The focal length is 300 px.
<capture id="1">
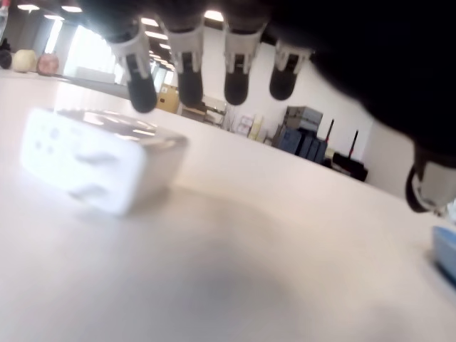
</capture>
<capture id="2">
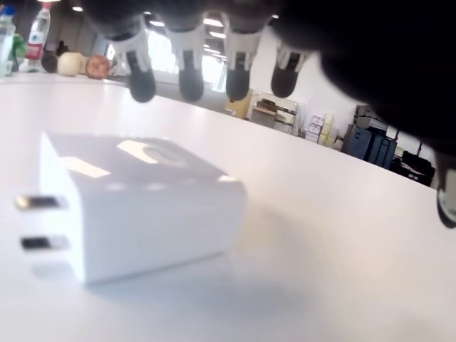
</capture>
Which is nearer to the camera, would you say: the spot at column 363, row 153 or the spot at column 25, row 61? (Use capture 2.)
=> The spot at column 25, row 61.
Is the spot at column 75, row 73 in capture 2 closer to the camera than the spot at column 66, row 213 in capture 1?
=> No.
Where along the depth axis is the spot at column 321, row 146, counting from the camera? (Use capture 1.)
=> Roughly 4.92 m.
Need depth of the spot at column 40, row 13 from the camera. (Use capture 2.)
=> Roughly 0.64 m.
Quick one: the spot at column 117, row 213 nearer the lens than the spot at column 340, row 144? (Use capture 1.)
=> Yes.
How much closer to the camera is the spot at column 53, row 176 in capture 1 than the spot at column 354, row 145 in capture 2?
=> 4.53 m.
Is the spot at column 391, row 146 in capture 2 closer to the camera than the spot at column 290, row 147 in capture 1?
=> Yes.
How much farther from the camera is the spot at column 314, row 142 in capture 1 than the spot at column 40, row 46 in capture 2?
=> 4.24 m.
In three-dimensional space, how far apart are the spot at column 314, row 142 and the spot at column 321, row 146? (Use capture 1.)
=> Roughly 0.16 m.
